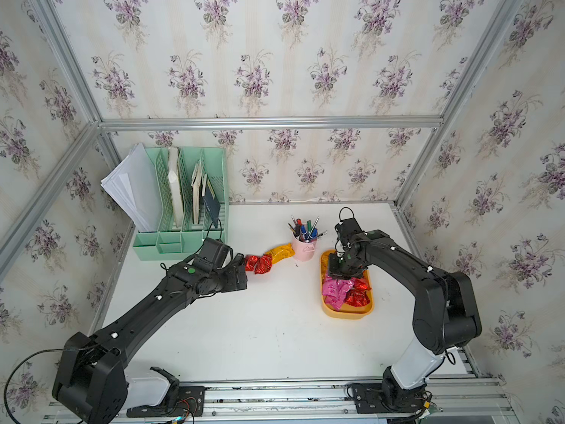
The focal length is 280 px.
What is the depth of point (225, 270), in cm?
74.9
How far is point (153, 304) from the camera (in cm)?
50.2
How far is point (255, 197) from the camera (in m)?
1.25
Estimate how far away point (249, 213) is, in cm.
124.3
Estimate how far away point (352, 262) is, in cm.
76.5
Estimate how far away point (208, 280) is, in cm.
60.2
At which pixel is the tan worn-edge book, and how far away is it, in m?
(195, 183), 1.001 m
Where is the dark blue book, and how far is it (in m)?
(210, 199), 1.127 m
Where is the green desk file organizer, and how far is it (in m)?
(192, 186), 0.999 m
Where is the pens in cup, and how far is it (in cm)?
(308, 233), 101.4 cm
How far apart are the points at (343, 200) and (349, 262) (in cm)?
56.6
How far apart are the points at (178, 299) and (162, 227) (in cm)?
60.0
